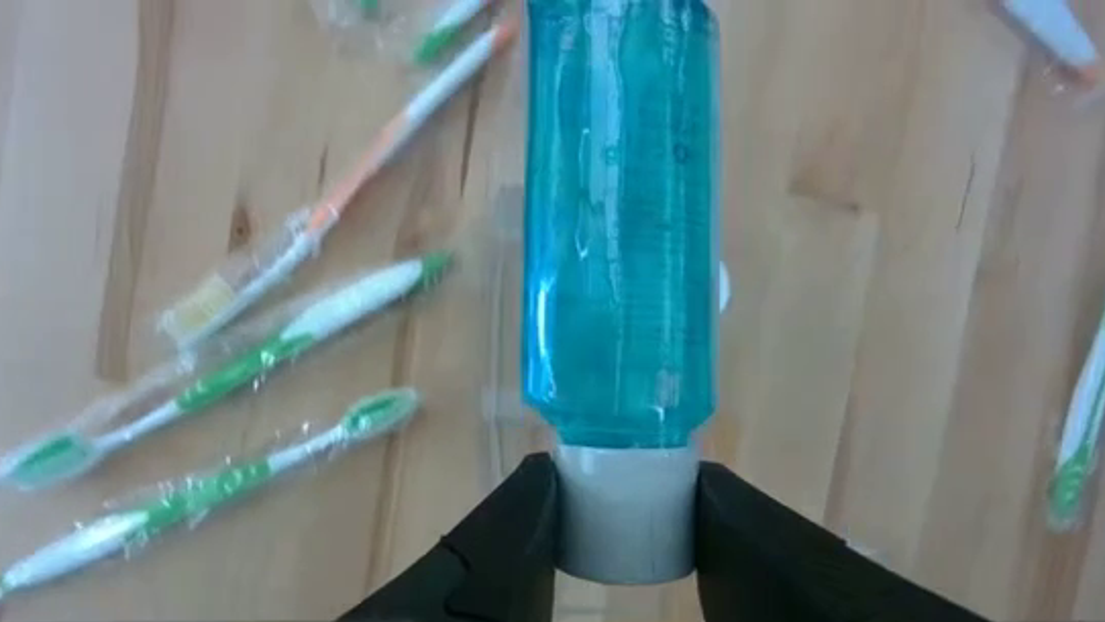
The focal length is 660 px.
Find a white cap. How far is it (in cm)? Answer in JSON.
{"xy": [626, 486], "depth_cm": 9.4}
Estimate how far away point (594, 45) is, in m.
0.10
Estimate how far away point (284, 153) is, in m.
0.26
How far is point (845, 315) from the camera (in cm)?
27.9
